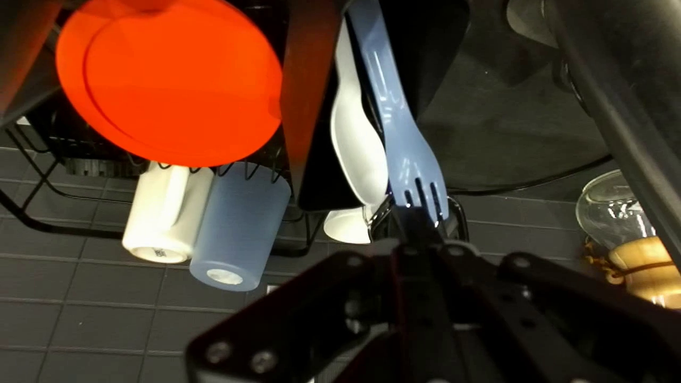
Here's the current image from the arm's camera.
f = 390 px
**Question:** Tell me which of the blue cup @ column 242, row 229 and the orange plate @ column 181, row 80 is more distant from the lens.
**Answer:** I'd go with the blue cup.

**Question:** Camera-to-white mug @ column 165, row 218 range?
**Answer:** Approximately 37.7 cm.

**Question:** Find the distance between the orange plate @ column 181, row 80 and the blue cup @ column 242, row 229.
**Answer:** Estimated: 15.8 cm.

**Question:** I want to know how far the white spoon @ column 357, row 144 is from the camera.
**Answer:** Its depth is about 19.8 cm.

